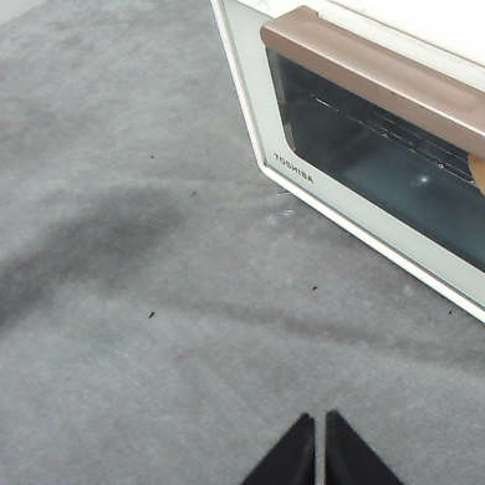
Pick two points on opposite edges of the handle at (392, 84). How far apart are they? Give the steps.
Physical span ~ 2.4 cm
Endpoints: (382, 105), (405, 58)
Apparent span = sqrt((405 - 382)**2 + (105 - 58)**2) = 52 px
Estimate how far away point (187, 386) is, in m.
0.39
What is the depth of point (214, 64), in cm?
58.9
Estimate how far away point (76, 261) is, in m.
0.46
